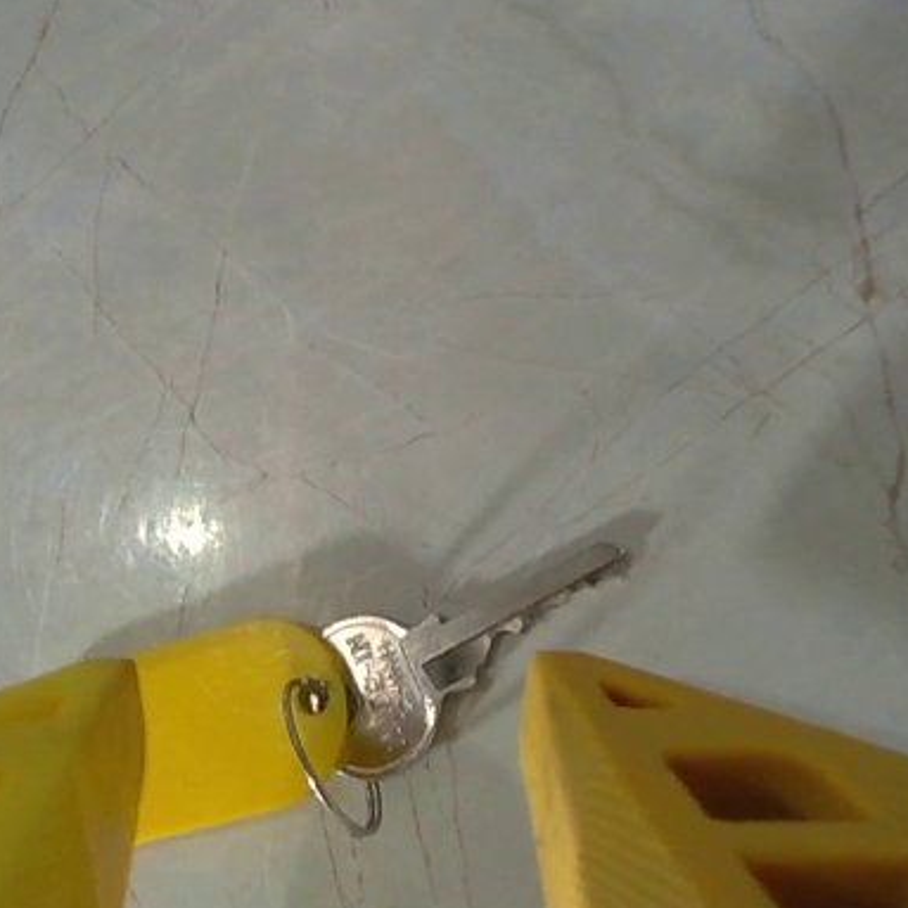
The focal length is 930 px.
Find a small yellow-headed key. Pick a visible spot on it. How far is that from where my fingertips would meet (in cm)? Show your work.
Where the fingertips would meet: at (331, 710), depth ~ 9.3 cm
Small yellow-headed key: at (224, 764), depth ~ 11.1 cm
Forward = object depth - fingertip depth = 11.1 - 9.3 = 1.8 cm
Right of the fingertips ~ -1.2 cm
Down from the fingertips ~ 1.3 cm
Total distance = sqrt(forward**2 + right**2 + down**2) = sqrt(1.8**2 + (-1.2)**2 + 1.3**2) = 2.5 cm
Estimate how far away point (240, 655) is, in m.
0.11
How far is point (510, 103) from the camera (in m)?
0.13
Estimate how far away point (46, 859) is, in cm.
7.0
